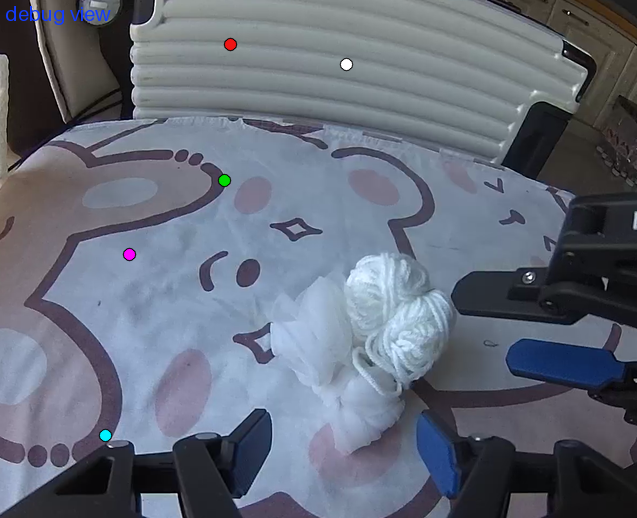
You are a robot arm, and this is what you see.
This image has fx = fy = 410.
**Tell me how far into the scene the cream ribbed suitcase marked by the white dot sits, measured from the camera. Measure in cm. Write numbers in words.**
thirty-six centimetres

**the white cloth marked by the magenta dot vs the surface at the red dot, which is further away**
the surface at the red dot

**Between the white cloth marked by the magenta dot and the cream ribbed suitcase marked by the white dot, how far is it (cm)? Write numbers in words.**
twenty-six centimetres

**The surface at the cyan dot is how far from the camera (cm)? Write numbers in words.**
seventeen centimetres

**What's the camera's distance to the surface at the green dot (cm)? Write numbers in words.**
thirty-three centimetres

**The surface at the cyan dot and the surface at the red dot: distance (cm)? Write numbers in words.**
thirty-four centimetres

